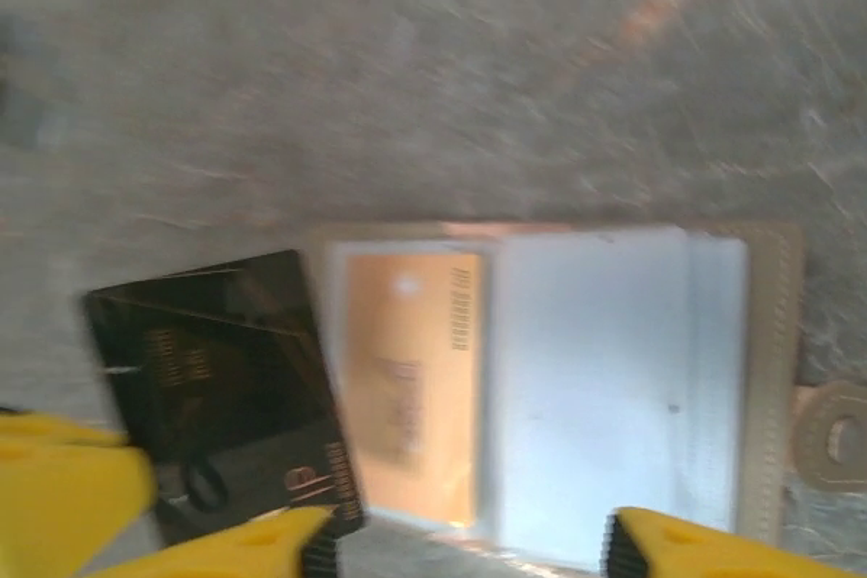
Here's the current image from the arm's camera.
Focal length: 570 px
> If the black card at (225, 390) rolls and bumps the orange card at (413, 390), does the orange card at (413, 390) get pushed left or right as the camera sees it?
right
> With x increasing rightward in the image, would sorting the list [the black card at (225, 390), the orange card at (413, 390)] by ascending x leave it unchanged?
yes
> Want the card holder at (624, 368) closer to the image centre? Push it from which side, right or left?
right
